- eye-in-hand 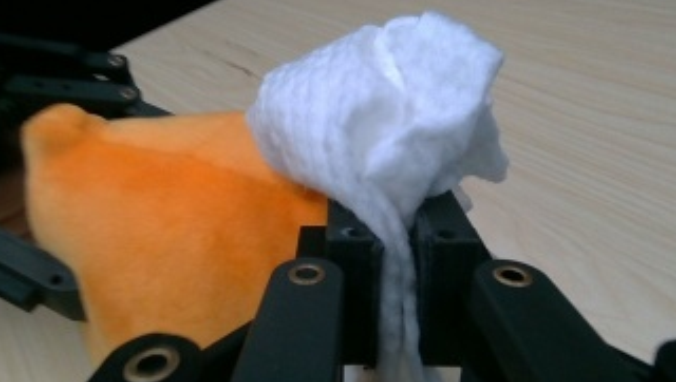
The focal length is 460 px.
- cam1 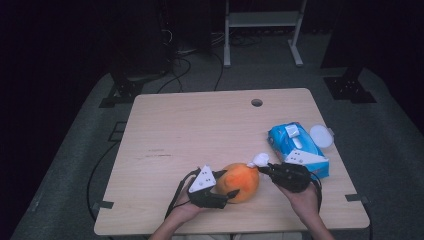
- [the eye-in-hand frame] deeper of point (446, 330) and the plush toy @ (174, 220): The plush toy @ (174, 220).
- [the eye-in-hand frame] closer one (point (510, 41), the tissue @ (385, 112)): The tissue @ (385, 112).
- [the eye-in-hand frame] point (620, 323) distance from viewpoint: 19.5 centimeters.
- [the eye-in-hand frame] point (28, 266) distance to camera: 13.3 centimeters.
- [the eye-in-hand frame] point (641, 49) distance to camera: 33.3 centimeters.
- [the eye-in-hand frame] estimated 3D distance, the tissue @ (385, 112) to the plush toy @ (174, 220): 5.4 centimeters.
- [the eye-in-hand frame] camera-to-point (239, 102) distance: 37.8 centimeters.
